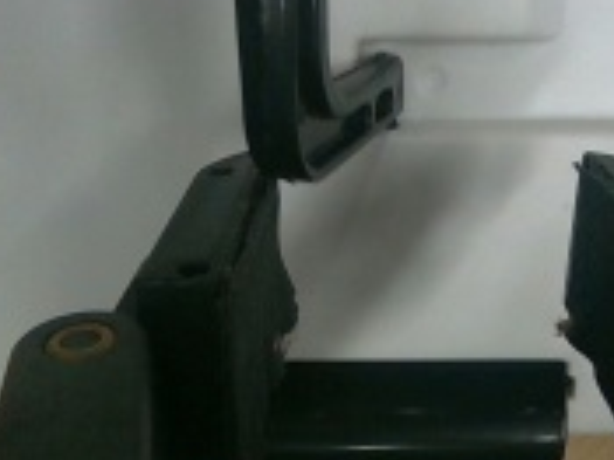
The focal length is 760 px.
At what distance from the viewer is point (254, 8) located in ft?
0.224

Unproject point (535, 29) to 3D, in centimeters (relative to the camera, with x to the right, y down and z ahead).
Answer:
(3.8, -3.3, 12.3)

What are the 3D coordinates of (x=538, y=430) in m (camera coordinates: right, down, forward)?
(0.042, 0.036, 0.138)

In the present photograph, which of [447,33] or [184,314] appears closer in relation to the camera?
[184,314]

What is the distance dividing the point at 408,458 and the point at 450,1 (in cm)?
8.1

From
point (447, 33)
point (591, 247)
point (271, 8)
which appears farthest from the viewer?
point (447, 33)

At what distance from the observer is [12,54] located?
0.434ft

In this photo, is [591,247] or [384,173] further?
[384,173]

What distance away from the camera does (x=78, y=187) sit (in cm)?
14.1

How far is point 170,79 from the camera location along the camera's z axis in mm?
132

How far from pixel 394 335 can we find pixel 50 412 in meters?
0.088

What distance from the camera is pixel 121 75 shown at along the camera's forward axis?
0.435ft

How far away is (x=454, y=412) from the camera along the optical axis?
0.140m

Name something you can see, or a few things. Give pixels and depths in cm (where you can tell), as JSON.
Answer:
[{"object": "handle", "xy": [292, 33]}, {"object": "lid", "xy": [50, 33], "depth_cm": 13.1}]

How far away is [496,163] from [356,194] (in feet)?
0.083

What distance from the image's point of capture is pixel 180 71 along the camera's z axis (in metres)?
0.132

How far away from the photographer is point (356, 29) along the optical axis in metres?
0.125

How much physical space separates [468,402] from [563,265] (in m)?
0.031
